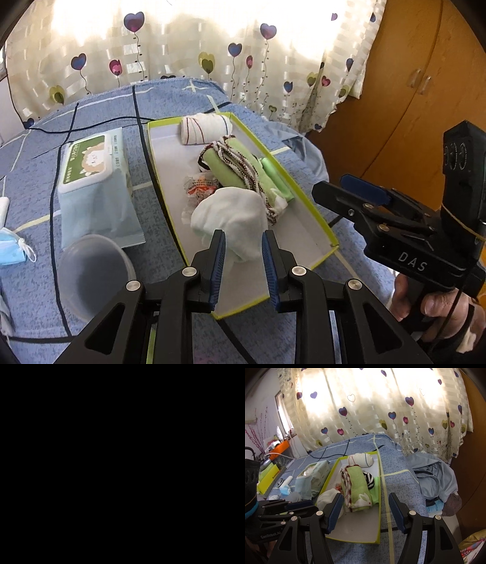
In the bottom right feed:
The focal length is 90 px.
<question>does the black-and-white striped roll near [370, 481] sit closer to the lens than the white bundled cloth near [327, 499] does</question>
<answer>No.</answer>
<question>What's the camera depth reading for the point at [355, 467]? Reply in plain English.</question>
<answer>Approximately 23.1 centimeters.</answer>
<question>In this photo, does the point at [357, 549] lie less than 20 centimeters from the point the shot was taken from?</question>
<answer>Yes.</answer>
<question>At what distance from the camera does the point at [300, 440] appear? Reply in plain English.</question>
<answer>Roughly 56.6 centimeters.</answer>
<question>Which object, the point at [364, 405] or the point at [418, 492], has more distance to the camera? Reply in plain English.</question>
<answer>The point at [364, 405] is further.</answer>
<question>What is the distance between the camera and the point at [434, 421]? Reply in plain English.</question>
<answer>Depth: 41.1 centimeters.</answer>
